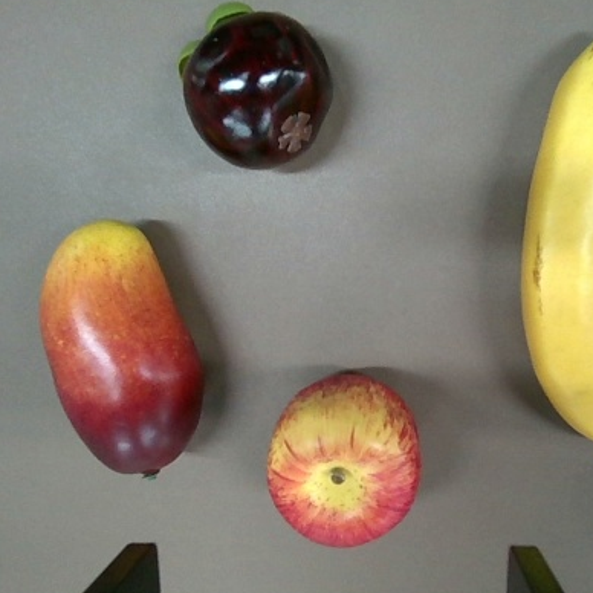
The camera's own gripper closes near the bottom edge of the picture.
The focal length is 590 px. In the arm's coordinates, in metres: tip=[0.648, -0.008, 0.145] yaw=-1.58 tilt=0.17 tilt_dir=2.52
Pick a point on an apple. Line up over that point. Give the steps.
Apple: pixel (344, 459)
Going straight down, the gripper lands at: (366, 455)
Offset right in the image ≈ -0.009 m
Offset up in the image ≈ -0.001 m
Image right, in the arm's axes = (cos(yaw), sin(yaw)) = (cos(-1.58), sin(-1.58)) = (-0.009, -1.000)
Image up, in the arm's axes = (-sin(yaw), cos(yaw)) = (1.000, -0.009)
Move = offset right * image right + offset up * image up = -0.009 * (-0.009, -1.000) + (-0.001) * (1.000, -0.009) = (-0.001, 0.009) m
Target = tip + move = (0.648, -0.008) + (-0.001, 0.009) = (0.647, 0.001) m
Distance to move = sqrt((-0.001)^2 + 0.009^2) = 0.009 m
Lined up before the move (within 0.02 m)? 0.009 < 0.02, so yes
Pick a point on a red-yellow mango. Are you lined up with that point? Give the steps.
Red-yellow mango: pixel (121, 347)
Going straight down, the gripper lands at: (366, 455)
Offset right in the image ≈ -0.108 m
Offset up in the image ≈ 0.043 m
Image right, in the arm's axes = (cos(yaw), sin(yaw)) = (cos(-1.58), sin(-1.58)) = (-0.009, -1.000)
Image up, in the arm's axes = (-sin(yaw), cos(yaw)) = (1.000, -0.009)
Move = offset right * image right + offset up * image up = -0.108 * (-0.009, -1.000) + 0.043 * (1.000, -0.009) = (0.044, 0.108) m
Target = tip + move = (0.648, -0.008) + (0.044, 0.108) = (0.692, 0.100) m
Distance to move = sqrt(0.044^2 + 0.108^2) = 0.117 m
Lined up (within 0.02 m)? 0.117 >= 0.02, so no
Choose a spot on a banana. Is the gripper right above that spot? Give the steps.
Banana: pixel (583, 255)
Going straight down, the gripper lands at: (366, 455)
Offset right in the image ≈ 0.088 m
Offset up in the image ≈ 0.081 m
Image right, in the arm's axes = (cos(yaw), sin(yaw)) = (cos(-1.58), sin(-1.58)) = (-0.009, -1.000)
Image up, in the arm's axes = (-sin(yaw), cos(yaw)) = (1.000, -0.009)
Move = offset right * image right + offset up * image up = 0.088 * (-0.009, -1.000) + 0.081 * (1.000, -0.009) = (0.080, -0.089) m
Target = tip + move = (0.648, -0.008) + (0.080, -0.089) = (0.728, -0.097) m
Distance to move = sqrt(0.080^2 + (-0.089)^2) = 0.120 m
Lined up (within 0.02 m)? 0.120 >= 0.02, so no
